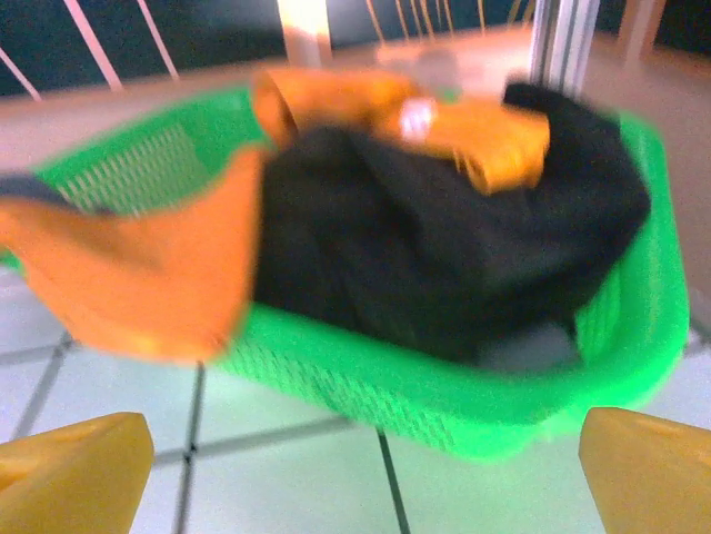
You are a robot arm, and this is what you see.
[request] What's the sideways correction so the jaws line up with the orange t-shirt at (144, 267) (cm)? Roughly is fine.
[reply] 9 centimetres left, roughly.
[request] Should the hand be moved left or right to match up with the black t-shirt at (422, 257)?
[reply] Right, as far as I can tell.
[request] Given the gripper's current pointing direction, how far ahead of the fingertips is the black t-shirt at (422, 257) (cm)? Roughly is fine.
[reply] Still 9 centimetres.
